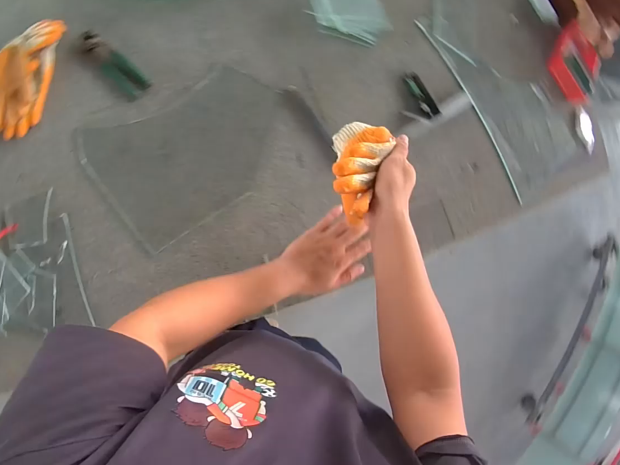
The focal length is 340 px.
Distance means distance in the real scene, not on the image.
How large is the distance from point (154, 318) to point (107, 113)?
1.279 feet

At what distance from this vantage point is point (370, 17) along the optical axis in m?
0.582

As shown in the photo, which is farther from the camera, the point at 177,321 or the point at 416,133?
the point at 416,133

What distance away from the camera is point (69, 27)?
1.468 ft

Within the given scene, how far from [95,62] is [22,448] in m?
0.619

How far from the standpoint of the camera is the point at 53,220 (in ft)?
1.565

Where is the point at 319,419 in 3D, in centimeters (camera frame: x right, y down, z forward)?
(1.6, 16.8, 27.9)

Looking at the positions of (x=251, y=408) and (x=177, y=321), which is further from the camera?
(x=177, y=321)

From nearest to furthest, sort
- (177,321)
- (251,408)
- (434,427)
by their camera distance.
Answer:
(251,408)
(434,427)
(177,321)

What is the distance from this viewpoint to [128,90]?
0.500m

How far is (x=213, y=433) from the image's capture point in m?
0.191

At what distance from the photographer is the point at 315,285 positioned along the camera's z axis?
514 millimetres

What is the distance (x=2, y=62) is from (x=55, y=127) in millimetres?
205

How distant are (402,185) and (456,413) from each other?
0.281 metres

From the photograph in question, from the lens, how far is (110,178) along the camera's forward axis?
1.657ft

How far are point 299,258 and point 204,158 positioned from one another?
23.1 centimetres

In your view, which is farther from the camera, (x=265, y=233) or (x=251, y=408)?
(x=265, y=233)

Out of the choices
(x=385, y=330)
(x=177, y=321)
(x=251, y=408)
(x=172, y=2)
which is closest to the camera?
(x=251, y=408)

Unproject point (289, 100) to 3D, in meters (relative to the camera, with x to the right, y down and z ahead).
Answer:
(-0.027, -0.232, 0.574)

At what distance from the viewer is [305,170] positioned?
0.586m

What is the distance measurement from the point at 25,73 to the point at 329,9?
573 millimetres

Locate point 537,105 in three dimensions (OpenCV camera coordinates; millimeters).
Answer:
(640, -356, 736)

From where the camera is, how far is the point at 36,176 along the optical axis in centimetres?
46.5
